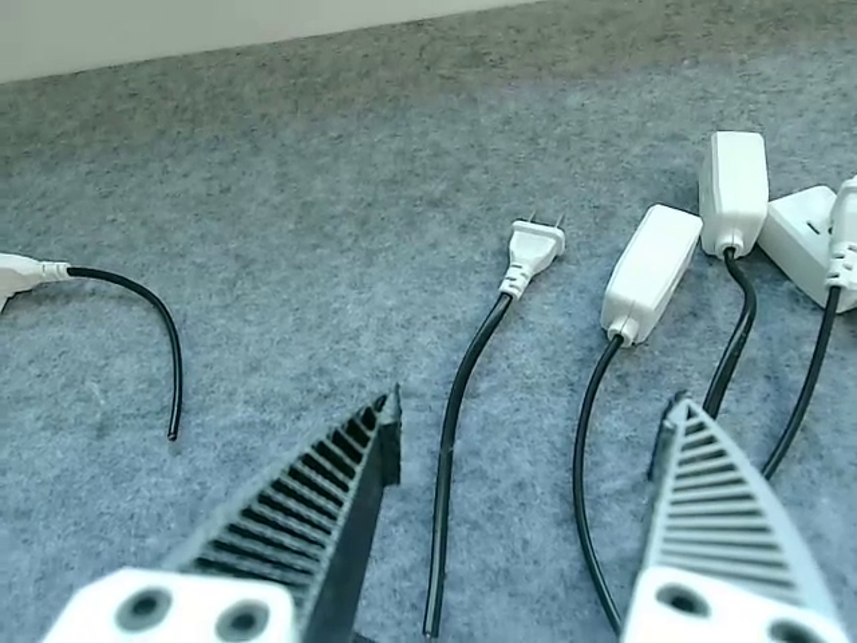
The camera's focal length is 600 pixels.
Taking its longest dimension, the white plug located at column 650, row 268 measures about 2 inches.
